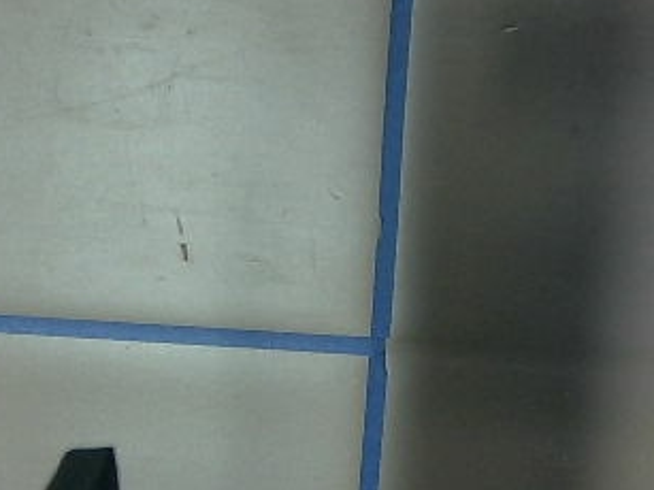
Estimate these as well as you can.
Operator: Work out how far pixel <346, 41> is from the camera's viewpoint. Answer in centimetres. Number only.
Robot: 46.7
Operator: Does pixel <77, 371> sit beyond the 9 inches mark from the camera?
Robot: yes
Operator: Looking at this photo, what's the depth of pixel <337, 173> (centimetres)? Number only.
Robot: 48.6
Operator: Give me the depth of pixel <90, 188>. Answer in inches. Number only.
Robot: 19.5
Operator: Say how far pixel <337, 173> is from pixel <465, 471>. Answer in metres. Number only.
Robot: 0.172
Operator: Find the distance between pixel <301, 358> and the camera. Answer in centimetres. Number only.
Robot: 51.5
